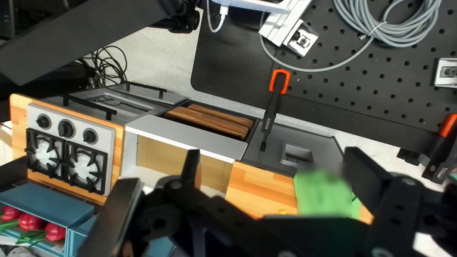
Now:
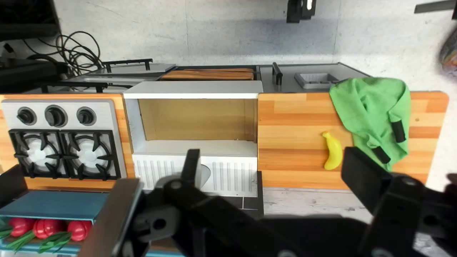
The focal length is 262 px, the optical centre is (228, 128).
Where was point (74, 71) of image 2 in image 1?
[100, 78]
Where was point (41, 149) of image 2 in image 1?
[47, 151]
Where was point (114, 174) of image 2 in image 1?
[99, 189]
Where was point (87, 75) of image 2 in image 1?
[108, 89]
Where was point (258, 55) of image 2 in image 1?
[262, 109]
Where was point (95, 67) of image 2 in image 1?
[119, 80]
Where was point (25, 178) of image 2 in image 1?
[28, 170]
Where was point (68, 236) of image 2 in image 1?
[43, 235]
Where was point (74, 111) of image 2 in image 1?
[82, 129]
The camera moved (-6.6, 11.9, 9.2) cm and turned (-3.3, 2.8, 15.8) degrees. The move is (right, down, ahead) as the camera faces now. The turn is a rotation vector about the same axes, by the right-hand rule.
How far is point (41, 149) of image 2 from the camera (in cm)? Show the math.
Match in image 1: (47, 151)
Lens distortion: small
Corrected for the turn = (47, 151) rotated by (3.3, -2.8, -15.8) degrees = (41, 188)
Parallax in y = 188 − 149 = 39 px
Pixels from centre = 188 − 128 = 60 px
Depth = (focal length × move down − pixels from centre × move ahead) / parallax = (262 × 11.9 − 60 × 9.2) / 39 = (3117.8 − 552) / 39 = 2565.8 / 39 = 65.8 cm
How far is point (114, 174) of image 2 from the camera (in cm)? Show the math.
Match in image 1: (99, 189)
Lens distortion: small
Corrected for the turn = (99, 189) rotated by (3.3, -2.8, -15.8) degrees = (105, 209)
Parallax in y = 209 − 174 = 35 px
Pixels from centre = 209 − 128 = 81 px
Depth = (focal length × move down − pixels from centre × move ahead) / parallax = (262 × 11.9 − 81 × 9.2) / 35 = (3117.8 − 745.2) / 35 = 2372.6 / 35 = 67.8 cm
